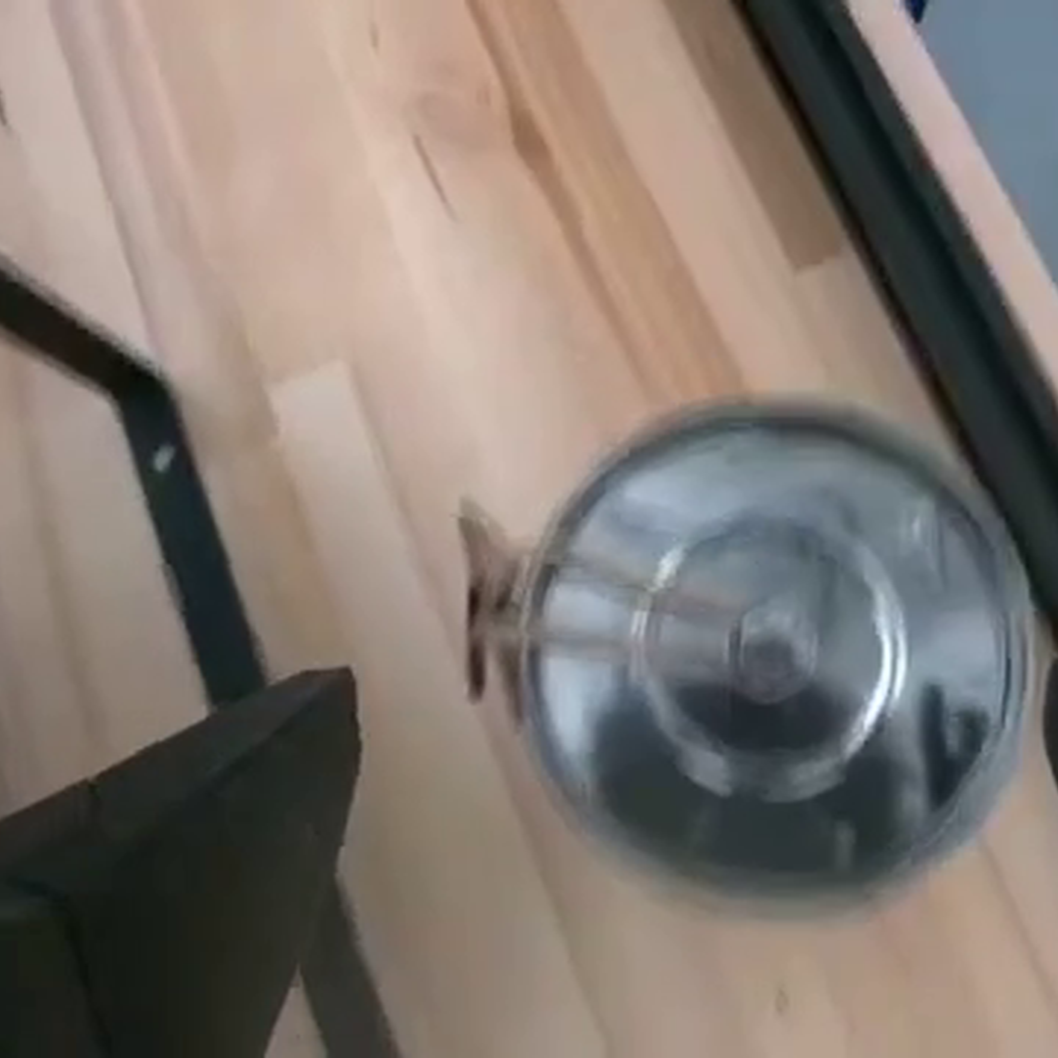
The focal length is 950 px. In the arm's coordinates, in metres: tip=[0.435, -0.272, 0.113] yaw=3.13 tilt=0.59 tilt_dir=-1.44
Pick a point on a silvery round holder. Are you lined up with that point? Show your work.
Silvery round holder: pixel (750, 633)
Where the gripper would land: (708, 715)
Gap right in the image ≈ 0.007 m
Gap up in the image ≈ 0.013 m
Image right, in the arm's axes = (cos(yaw), sin(yaw)) = (cos(3.13), sin(3.13)) = (-1.000, 0.012)
Image up, in the arm's axes = (-sin(yaw), cos(yaw)) = (-0.012, -1.000)
Move = gap right × image right + gap up × image up = 0.007 × (-1.000, 0.012) + 0.013 × (-0.012, -1.000) = (-0.007, -0.013) m
Target = tip + move = (0.435, -0.272) + (-0.007, -0.013) = (0.428, -0.285) m
Length of the move = √((-0.007)² + (-0.013)²) = 0.015 m
Lined up (within 0.02 m)? 0.015 < 0.02, so yes
